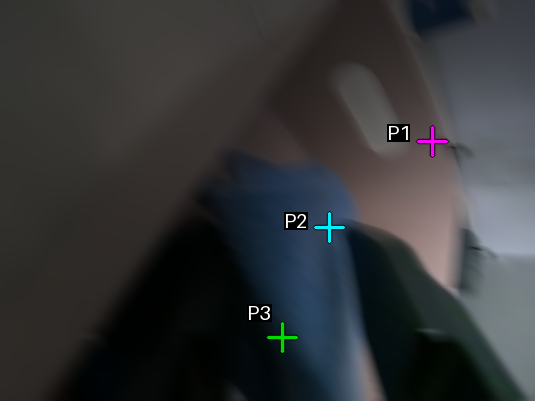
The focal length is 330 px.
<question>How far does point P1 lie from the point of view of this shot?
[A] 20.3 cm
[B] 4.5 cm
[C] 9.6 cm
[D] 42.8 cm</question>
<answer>[A]</answer>
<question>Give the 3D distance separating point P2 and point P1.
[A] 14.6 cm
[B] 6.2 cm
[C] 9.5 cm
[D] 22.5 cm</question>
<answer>[A]</answer>
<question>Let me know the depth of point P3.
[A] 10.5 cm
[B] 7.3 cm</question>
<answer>[B]</answer>
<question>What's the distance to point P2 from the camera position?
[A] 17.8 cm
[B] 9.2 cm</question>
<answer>[B]</answer>
